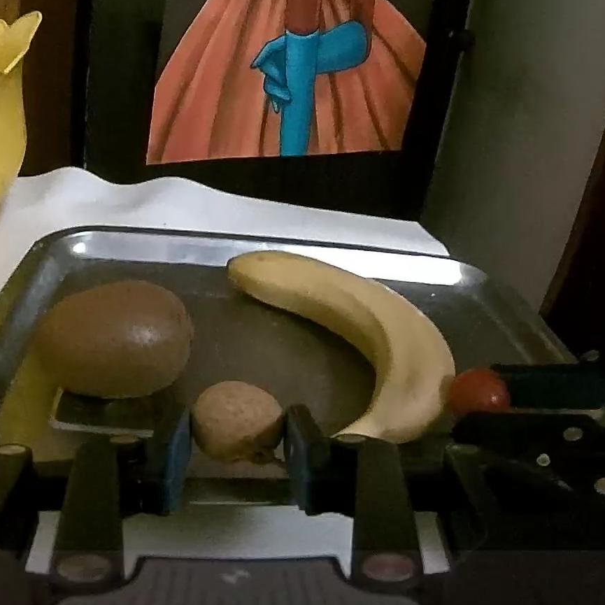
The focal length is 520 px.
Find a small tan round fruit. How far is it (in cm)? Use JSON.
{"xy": [238, 420], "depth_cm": 13.8}
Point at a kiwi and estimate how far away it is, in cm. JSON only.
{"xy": [115, 337], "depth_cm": 19.3}
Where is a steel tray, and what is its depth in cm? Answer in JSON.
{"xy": [128, 243], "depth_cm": 31.6}
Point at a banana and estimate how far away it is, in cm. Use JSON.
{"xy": [364, 324], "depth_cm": 23.7}
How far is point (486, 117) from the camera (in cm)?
120.9
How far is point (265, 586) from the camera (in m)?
0.055
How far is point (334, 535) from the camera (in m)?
0.167
